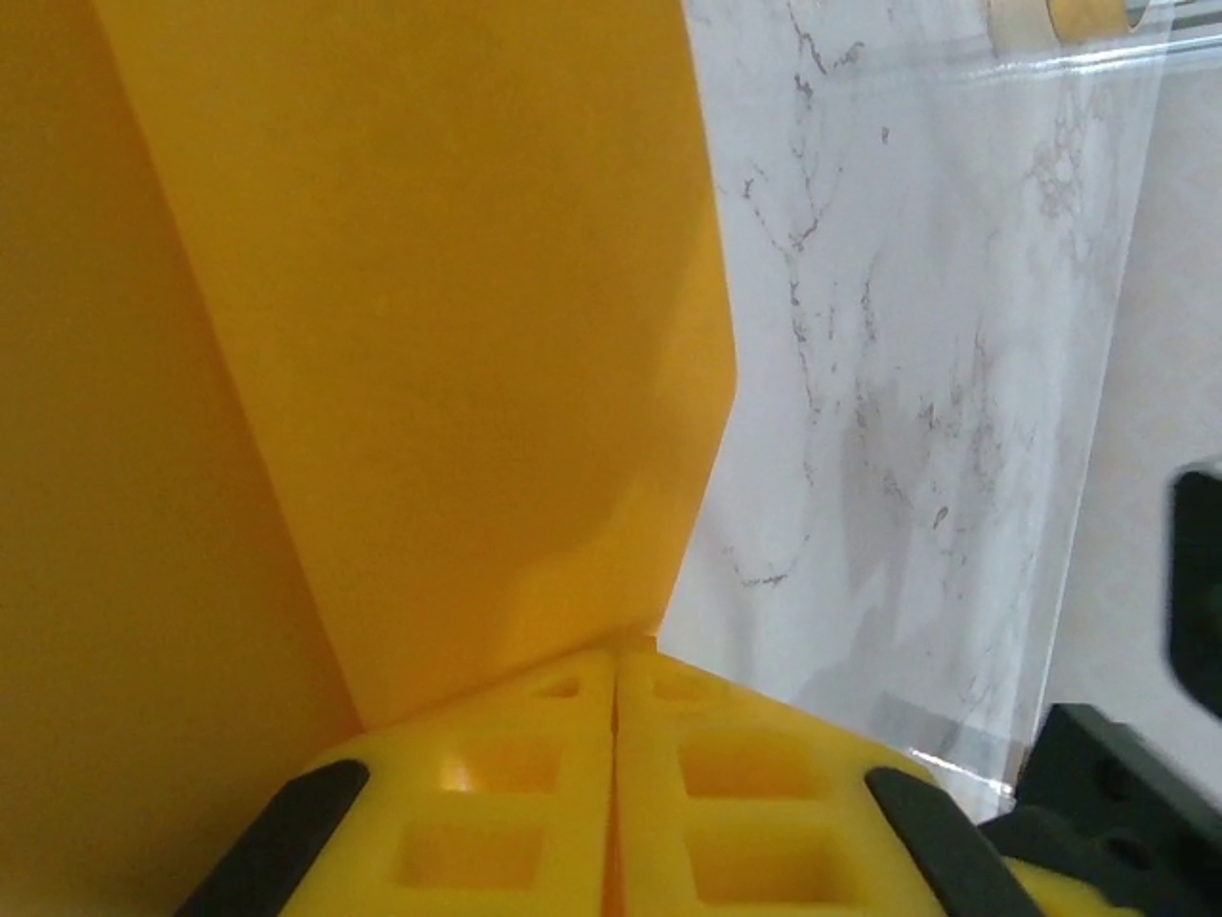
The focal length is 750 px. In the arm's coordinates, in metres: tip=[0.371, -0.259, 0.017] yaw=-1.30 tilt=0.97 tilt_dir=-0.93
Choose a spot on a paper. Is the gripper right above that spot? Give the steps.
Paper: pixel (440, 344)
Where the gripper would land: (582, 674)
Offset right in the picture ≈ -0.022 m
Offset up in the picture ≈ 0.044 m
Picture right, in the arm's axes = (cos(yaw), sin(yaw)) = (cos(-1.30), sin(-1.30)) = (0.267, -0.964)
Picture up, in the arm's axes = (-sin(yaw), cos(yaw)) = (0.964, 0.267)
Move = offset right × picture right + offset up × picture up = -0.022 × (0.267, -0.964) + 0.044 × (0.964, 0.267) = (0.037, 0.033) m
Goal = tip + move = (0.371, -0.259) + (0.037, 0.033) = (0.408, -0.226) m
Length of the move = √(0.037² + 0.033²) = 0.050 m
Lined up (within 0.02 m)? 0.050 ≥ 0.02, so no
